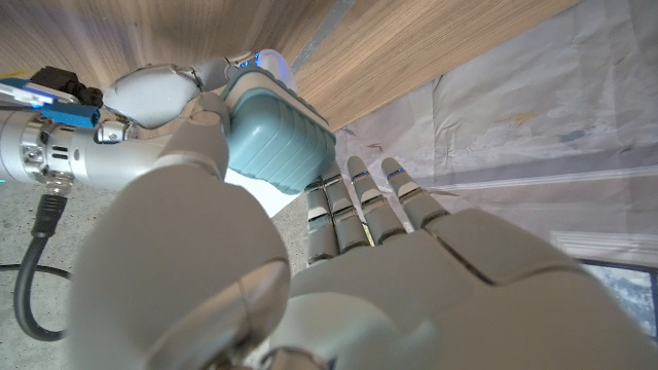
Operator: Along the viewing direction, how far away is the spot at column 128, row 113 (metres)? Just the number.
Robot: 0.180
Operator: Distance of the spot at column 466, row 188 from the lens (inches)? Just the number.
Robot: 15.4
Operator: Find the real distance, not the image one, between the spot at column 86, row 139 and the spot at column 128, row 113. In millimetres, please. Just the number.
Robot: 36
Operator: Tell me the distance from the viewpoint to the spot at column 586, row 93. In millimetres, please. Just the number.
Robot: 280
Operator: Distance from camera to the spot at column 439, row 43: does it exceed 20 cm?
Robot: Yes.
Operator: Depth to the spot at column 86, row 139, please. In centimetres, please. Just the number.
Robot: 17.8
